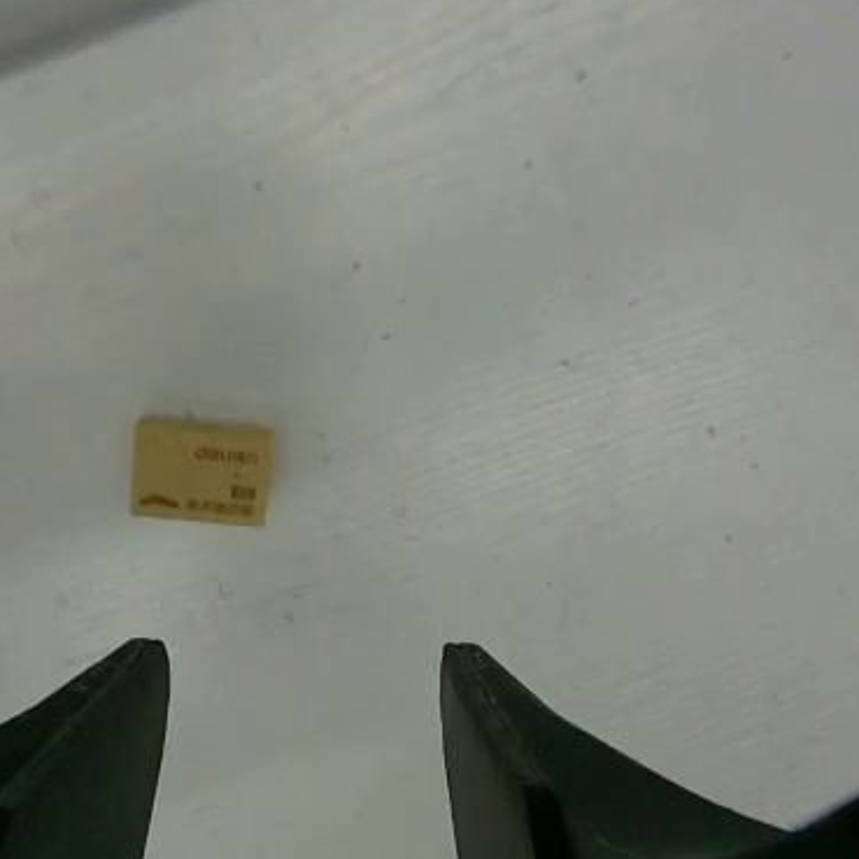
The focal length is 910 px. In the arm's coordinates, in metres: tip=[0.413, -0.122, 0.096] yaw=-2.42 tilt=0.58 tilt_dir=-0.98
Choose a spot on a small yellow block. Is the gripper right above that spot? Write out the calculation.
Small yellow block: pixel (199, 469)
Spot straight below the gripper: (284, 516)
Gap right in the picture ≈ -0.021 m
Gap up in the picture ≈ 0.016 m
Picture right, in the arm's axes = (cos(yaw), sin(yaw)) = (cos(-2.42), sin(-2.42)) = (-0.751, -0.661)
Picture up, in the arm's axes = (-sin(yaw), cos(yaw)) = (0.661, -0.751)
Move = gap right × picture right + gap up × picture up = -0.021 × (-0.751, -0.661) + 0.016 × (0.661, -0.751) = (0.026, 0.002) m
New position = tip + move = (0.413, -0.122) + (0.026, 0.002) = (0.439, -0.120) m
Length of the move = √(0.026² + 0.002²) = 0.026 m
Lined up (within 0.02 m)? 0.026 ≥ 0.02, so no
